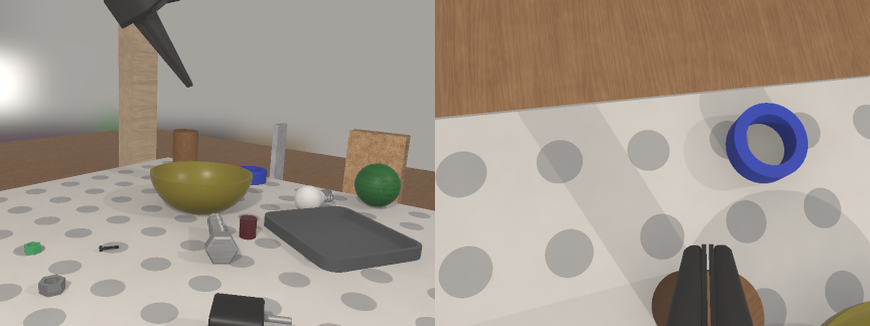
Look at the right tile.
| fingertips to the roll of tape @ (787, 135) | 17.3 cm. |
